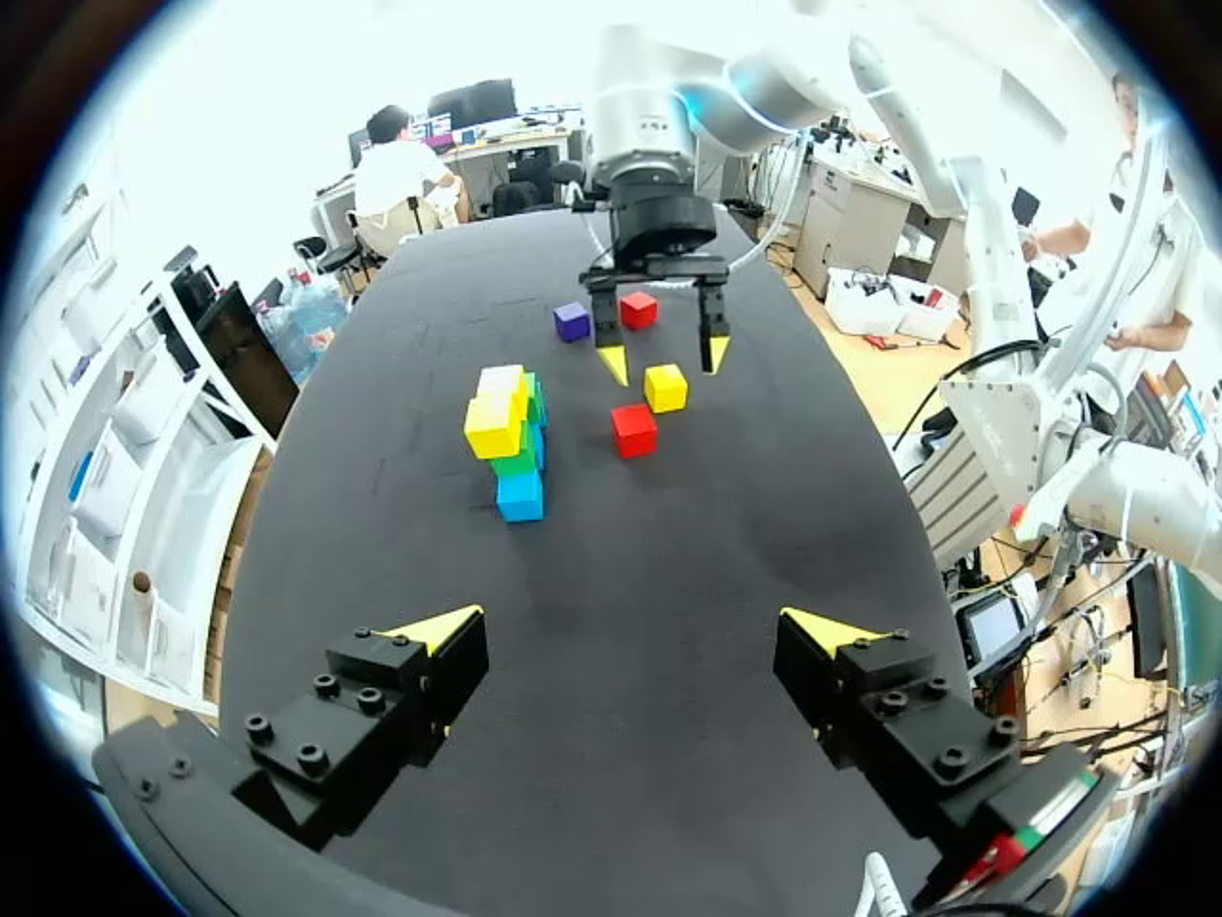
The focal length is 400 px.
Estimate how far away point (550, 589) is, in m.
0.280
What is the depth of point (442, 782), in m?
0.192
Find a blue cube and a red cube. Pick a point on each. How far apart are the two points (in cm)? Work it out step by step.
Blue cube: pixel (520, 491), depth ~ 28.7 cm
Red cube: pixel (634, 421), depth ~ 32.8 cm
Offset in the image plane ~ 10.1 cm
Depth offset = 32.8 - 28.7 = 4.1 cm
Distance = sqrt(offset in the image plane**2 + depth offset**2) = sqrt(10.1**2 + 4.1**2) = 10.9 cm
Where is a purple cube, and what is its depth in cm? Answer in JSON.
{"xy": [569, 316], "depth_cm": 41.3}
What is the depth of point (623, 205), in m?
0.266
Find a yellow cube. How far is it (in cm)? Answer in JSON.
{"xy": [493, 425], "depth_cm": 25.1}
